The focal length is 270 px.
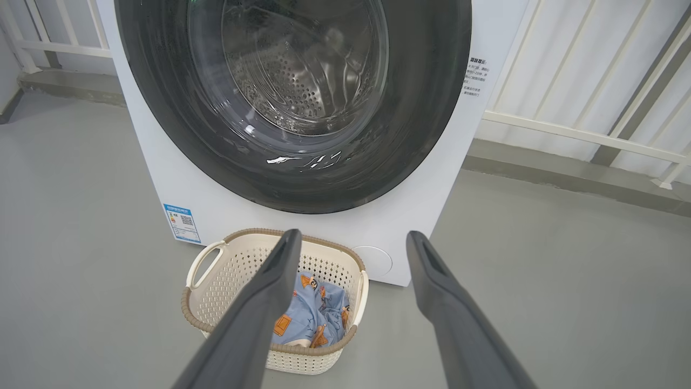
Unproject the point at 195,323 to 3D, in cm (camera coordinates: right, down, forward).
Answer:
(-20.9, 18.4, 37.8)

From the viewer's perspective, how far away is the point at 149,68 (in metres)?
0.38

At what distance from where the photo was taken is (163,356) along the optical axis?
0.46 meters

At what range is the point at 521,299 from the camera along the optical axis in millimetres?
648

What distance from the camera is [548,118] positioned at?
1130 millimetres

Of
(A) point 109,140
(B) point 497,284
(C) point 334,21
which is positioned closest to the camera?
(C) point 334,21

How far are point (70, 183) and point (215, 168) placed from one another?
2.231 feet

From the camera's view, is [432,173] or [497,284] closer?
[432,173]

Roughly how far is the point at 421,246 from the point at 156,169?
59.2 cm

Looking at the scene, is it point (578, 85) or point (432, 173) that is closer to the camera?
point (432, 173)

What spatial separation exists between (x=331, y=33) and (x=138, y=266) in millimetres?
625

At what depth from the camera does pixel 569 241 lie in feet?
2.82

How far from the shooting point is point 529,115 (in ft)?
3.72

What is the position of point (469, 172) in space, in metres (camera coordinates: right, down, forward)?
(0.554, -0.093, 1.173)

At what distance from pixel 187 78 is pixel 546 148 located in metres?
1.49

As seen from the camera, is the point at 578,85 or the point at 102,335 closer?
the point at 102,335

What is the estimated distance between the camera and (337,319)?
503mm

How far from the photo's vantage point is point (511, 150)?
1240 millimetres

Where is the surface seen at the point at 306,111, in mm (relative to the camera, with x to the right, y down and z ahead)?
(-63, -141, 464)

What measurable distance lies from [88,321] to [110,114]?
3.517ft

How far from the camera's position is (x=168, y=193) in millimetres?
560

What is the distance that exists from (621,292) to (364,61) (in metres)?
0.93

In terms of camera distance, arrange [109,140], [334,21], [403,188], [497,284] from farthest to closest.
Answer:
1. [109,140]
2. [497,284]
3. [403,188]
4. [334,21]
